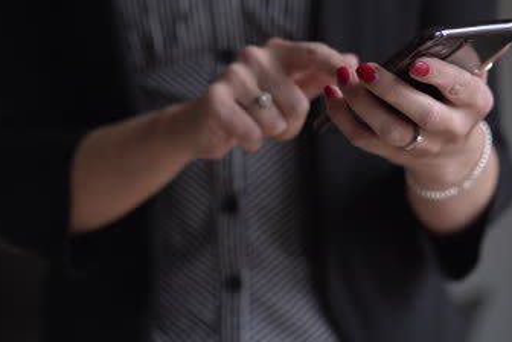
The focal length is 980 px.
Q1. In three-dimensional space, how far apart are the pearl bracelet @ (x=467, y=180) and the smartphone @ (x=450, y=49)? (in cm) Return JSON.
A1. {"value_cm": 13.4}

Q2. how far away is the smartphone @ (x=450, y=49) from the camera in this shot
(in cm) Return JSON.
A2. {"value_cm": 54.6}

